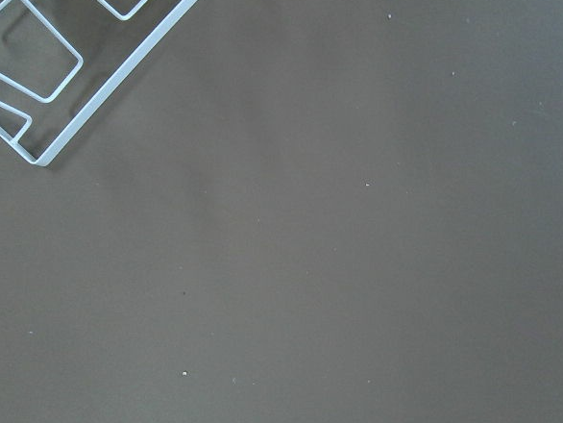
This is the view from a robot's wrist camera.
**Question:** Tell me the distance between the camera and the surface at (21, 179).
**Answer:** Approximately 35.5 centimetres.

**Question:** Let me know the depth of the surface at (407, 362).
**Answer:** Approximately 33.6 centimetres.

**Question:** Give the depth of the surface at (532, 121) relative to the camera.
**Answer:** Approximately 33.8 centimetres.

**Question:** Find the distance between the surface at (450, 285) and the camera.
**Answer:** Approximately 33.6 centimetres.

